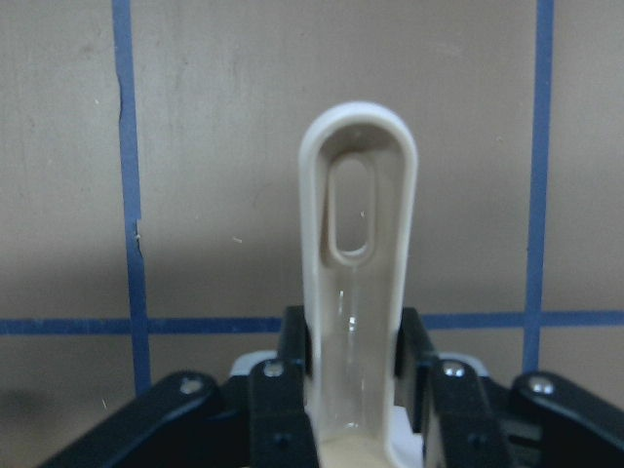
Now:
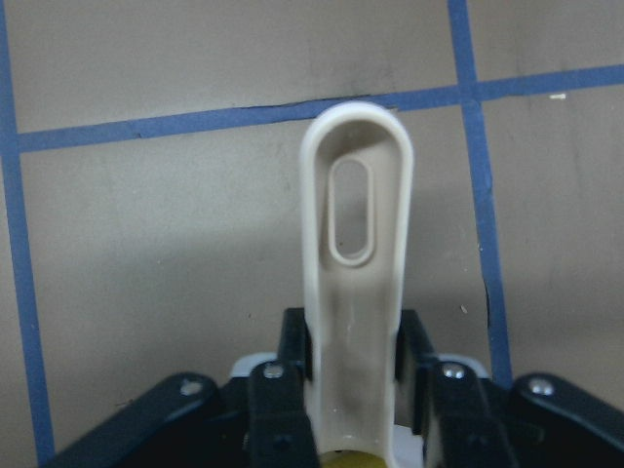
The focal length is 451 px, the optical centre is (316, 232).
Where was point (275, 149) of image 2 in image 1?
out of view
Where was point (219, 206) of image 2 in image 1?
out of view
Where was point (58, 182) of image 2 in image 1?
out of view
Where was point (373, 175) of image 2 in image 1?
moved
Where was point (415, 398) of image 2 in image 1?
on the gripper
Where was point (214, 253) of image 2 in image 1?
out of view
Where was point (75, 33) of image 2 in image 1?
out of view
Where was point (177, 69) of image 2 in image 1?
out of view
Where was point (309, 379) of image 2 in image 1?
moved
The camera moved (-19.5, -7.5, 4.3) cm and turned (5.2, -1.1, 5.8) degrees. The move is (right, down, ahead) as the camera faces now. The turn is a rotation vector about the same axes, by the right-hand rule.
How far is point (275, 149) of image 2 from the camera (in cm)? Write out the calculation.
Match in image 1: out of view, so can't triangulate
Depth by eye ~ 23.9 cm
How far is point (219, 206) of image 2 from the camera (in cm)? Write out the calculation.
Match in image 1: out of view, so can't triangulate
Depth by eye ~ 23.8 cm
